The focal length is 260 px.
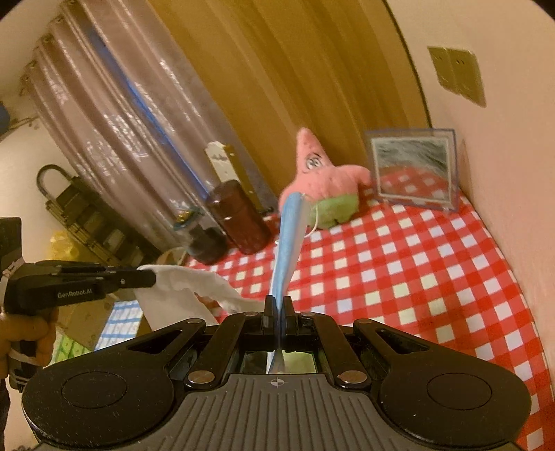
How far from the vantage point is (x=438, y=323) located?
0.340 m

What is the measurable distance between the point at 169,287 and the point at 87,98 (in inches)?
78.50

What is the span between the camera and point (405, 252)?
0.472m

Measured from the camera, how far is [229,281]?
0.695 metres

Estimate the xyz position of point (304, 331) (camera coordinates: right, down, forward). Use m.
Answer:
(0.010, 0.034, 0.093)

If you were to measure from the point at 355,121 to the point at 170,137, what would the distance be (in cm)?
137.5

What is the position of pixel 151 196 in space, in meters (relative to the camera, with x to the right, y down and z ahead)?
(-1.009, -0.354, 1.902)

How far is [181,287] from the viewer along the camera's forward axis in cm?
26.9

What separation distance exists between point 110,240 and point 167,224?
61.0cm

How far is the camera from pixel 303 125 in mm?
621

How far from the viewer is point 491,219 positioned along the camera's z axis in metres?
0.372

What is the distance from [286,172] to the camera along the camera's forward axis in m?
0.725

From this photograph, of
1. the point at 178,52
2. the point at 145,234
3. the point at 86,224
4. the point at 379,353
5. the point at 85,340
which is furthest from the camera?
the point at 145,234

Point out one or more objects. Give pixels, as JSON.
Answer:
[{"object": "blue face mask", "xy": [290, 239]}]

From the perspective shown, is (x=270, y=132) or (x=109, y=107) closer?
(x=270, y=132)

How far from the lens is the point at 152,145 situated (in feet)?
5.087

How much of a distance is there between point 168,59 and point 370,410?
1.720m

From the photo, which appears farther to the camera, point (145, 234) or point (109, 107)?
point (145, 234)
